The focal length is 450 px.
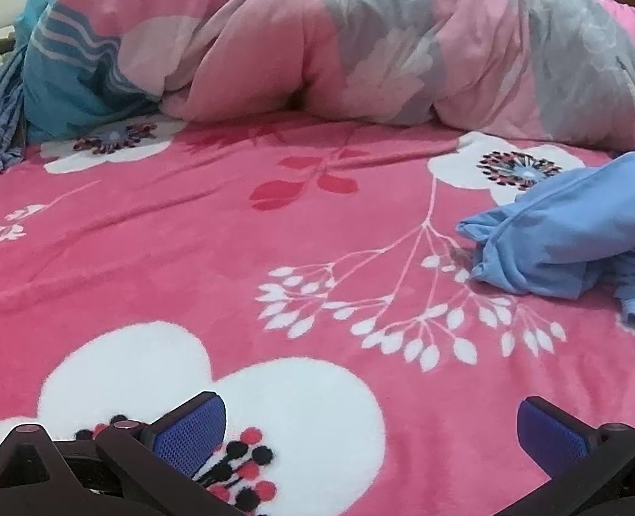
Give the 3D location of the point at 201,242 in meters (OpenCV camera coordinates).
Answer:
(-0.093, -0.013, 0.357)

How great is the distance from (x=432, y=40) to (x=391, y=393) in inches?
18.03

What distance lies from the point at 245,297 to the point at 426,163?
0.316 m

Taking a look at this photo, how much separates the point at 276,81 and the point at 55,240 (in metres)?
0.338

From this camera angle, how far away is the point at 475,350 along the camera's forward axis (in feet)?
0.825

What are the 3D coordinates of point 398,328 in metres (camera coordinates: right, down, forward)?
(0.049, 0.042, 0.270)

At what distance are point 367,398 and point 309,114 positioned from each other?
498 mm

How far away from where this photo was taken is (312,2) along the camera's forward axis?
463mm

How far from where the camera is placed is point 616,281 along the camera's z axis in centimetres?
28.4

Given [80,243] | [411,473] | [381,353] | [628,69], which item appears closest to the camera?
[411,473]

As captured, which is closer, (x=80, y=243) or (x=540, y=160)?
(x=80, y=243)

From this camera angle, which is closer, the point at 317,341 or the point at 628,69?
the point at 317,341

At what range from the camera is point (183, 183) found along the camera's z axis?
0.467 m

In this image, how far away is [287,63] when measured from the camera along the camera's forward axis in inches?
20.71

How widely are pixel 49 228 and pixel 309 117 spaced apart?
0.384 m

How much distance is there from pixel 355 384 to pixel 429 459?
5.9 centimetres

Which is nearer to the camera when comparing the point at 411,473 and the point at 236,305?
the point at 411,473

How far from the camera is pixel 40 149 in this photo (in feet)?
1.933

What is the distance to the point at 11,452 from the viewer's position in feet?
0.244

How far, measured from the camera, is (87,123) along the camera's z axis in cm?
59.4

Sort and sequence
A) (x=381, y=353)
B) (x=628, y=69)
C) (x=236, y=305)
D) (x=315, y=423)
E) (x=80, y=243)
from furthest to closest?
(x=628, y=69), (x=80, y=243), (x=236, y=305), (x=381, y=353), (x=315, y=423)

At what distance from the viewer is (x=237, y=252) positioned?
344 mm

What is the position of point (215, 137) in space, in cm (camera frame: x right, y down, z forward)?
(-13.8, -15.9, 58.1)
